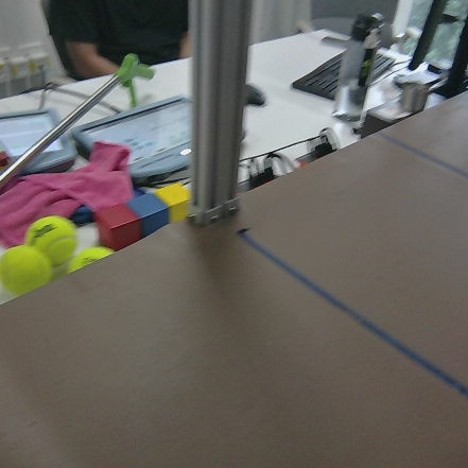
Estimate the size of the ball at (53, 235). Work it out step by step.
Physical size: about 6.4 cm
Endpoints: (35, 221), (73, 252)
Size in pixels = sqrt((73 - 35)^2 + (252 - 221)^2) = 49 px
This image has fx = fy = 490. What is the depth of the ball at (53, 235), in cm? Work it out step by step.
Depth = focal length * physical size / size in pixels = 490 * 6.4 / 49 = 64.0 cm
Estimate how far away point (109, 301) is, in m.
0.506
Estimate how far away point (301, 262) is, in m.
0.579
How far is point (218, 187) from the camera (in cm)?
60.0
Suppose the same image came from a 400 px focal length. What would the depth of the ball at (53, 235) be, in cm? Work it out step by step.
Depth = focal length * physical size / size in pixels = 400 * 6.4 / 49 = 52.2 cm
